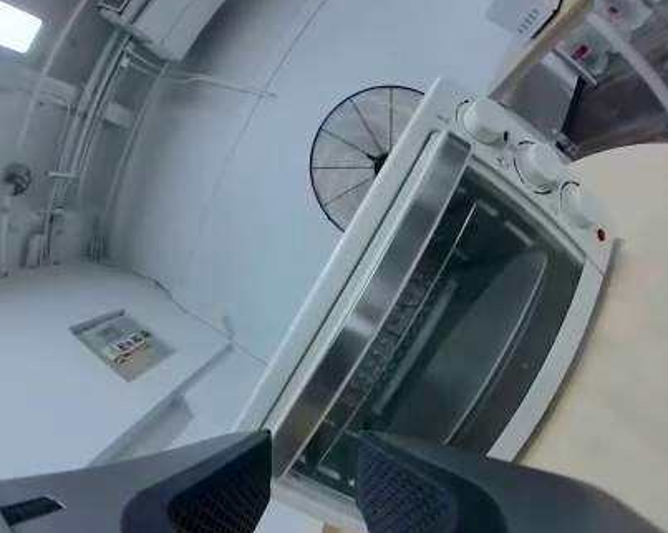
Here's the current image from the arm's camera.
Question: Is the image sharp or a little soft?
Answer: The image is a little soft, with fine details slightly blurred.

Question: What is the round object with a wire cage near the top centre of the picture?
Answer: A fan

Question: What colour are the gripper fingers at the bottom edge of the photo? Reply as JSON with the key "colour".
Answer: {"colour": "black"}

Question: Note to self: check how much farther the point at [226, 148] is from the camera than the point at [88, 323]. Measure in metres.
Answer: My estimate is 0.6 m.

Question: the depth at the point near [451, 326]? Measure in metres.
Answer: 0.3 m or so.

